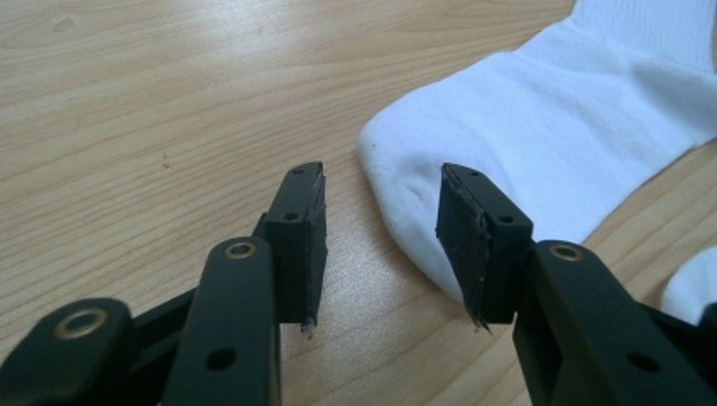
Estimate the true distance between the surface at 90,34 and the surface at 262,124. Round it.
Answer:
Roughly 0.09 m.
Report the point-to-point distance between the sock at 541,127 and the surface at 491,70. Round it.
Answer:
Roughly 0.04 m.
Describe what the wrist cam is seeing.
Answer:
Two black gripper fingers reach in from the bottom of the frame over a light wood-grain surface. A white sock lies towards the upper right, with its toe end by the right finger. Part of another white fabric item shows at the right edge.
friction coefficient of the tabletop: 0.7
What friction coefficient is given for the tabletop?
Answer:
0.7
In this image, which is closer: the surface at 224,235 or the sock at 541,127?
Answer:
The surface at 224,235.
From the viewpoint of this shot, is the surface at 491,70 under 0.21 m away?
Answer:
Yes.
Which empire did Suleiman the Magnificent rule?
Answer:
The Ottoman Empire
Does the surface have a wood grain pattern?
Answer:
Yes, wood grain lines are visible across it.
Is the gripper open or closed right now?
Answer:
The gripper is open, with a clear gap between its fingers.
